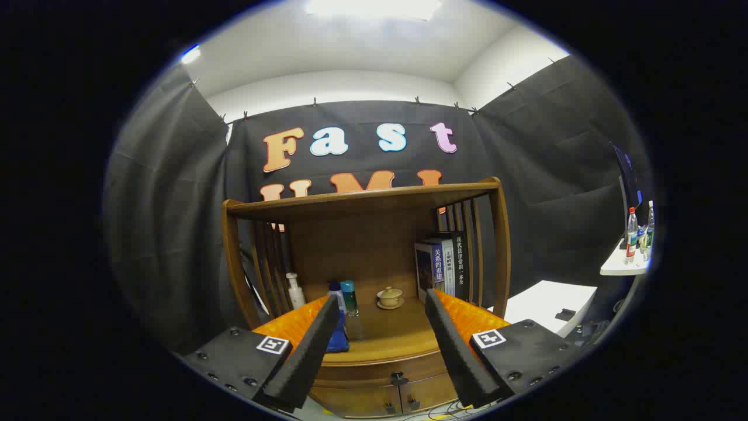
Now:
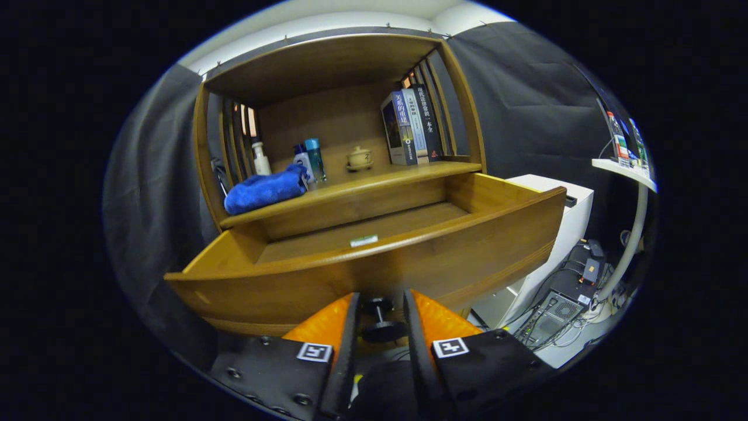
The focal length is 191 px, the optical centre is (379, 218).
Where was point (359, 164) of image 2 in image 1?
[390, 305]
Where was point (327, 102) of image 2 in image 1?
[362, 230]
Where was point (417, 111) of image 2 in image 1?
[452, 265]
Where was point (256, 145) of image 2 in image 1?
[290, 276]
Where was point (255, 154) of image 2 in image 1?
[289, 284]
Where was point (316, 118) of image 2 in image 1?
[350, 248]
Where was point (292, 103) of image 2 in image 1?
[325, 225]
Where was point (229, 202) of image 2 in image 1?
hidden
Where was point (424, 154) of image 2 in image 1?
hidden
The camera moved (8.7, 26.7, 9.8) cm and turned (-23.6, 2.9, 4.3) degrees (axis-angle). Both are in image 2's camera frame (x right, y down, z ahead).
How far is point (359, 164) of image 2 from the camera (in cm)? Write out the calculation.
In image 1: (390, 305)
Lens distortion: too large to triangulate
Depth by eye ≈ 58.7 cm
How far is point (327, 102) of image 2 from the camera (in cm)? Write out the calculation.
In image 1: (362, 230)
Lens distortion: too large to triangulate
Depth by eye ≈ 56.4 cm
